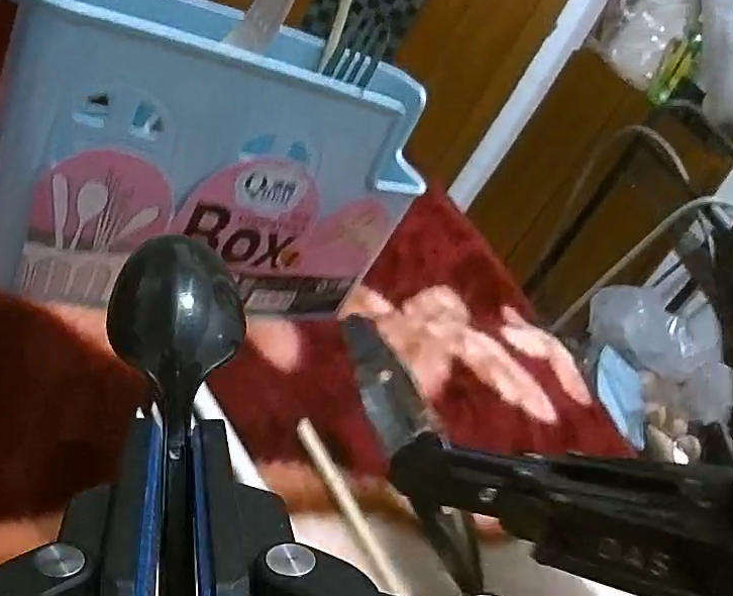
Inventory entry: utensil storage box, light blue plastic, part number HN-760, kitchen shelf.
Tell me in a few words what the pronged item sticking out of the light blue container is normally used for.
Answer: Picking up food to eat
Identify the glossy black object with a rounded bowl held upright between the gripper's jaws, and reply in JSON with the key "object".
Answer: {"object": "spoon"}
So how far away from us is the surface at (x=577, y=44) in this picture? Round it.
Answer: 142 centimeters.
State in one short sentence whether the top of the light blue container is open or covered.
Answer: The top of the light blue container is open.
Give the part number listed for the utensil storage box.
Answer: HN-760
